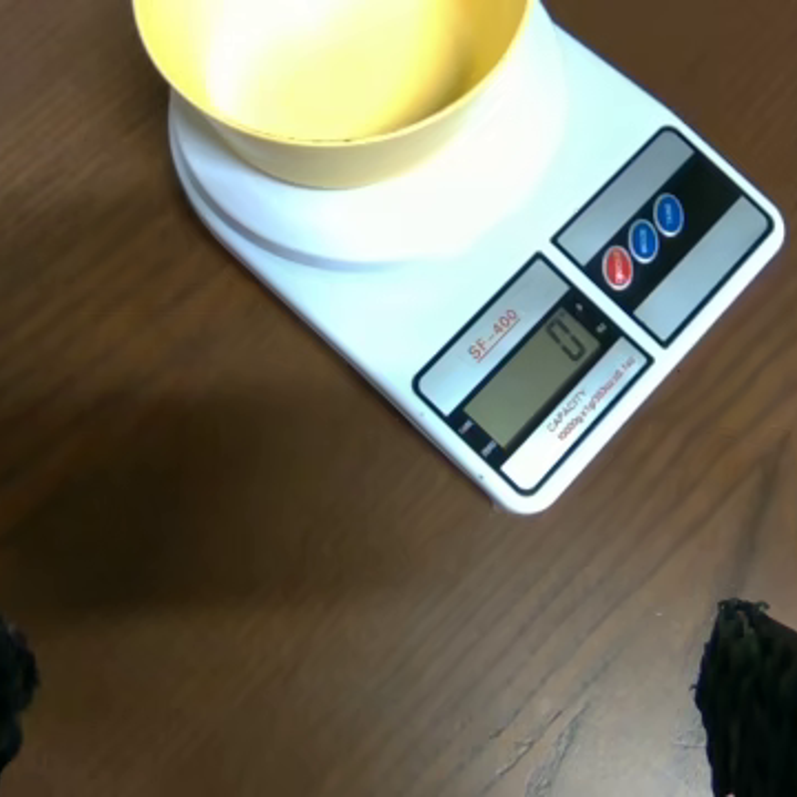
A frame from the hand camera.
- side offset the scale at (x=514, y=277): 5.1 cm right
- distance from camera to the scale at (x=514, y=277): 25.1 cm
